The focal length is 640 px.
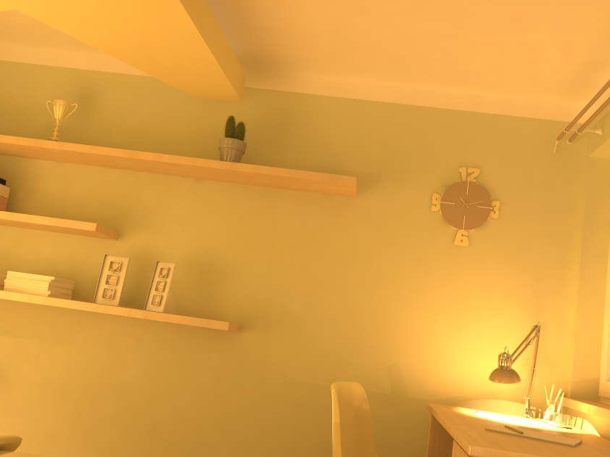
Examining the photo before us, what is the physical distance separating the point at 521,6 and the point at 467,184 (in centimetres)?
106

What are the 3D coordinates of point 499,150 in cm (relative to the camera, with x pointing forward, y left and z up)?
(347, -106, 42)

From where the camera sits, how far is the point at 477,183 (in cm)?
343

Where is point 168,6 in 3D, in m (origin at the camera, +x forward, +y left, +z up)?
(2.56, 0.53, 0.87)

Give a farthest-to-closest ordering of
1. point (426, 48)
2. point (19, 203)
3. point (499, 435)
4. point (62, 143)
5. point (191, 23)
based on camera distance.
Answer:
point (19, 203)
point (62, 143)
point (426, 48)
point (191, 23)
point (499, 435)

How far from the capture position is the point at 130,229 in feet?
11.8

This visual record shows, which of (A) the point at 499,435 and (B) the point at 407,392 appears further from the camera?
(B) the point at 407,392

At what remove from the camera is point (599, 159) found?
336cm

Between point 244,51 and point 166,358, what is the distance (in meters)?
1.69

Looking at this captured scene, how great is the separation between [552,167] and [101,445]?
2.82m

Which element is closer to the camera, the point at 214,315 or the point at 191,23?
the point at 191,23

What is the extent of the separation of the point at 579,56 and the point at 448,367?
1.64 m

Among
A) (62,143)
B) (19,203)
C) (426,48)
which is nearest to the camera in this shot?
(426,48)

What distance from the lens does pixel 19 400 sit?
3491mm

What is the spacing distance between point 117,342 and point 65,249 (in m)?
0.60

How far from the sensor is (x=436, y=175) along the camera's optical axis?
3.48 m

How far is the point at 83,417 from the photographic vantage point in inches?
135

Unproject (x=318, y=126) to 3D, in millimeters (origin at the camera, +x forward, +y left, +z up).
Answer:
(3600, -74, 569)

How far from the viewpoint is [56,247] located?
3.62 meters

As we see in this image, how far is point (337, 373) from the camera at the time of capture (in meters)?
3.35

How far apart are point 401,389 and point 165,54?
2021 mm

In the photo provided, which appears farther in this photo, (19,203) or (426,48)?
(19,203)

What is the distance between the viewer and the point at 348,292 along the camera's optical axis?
3416 mm
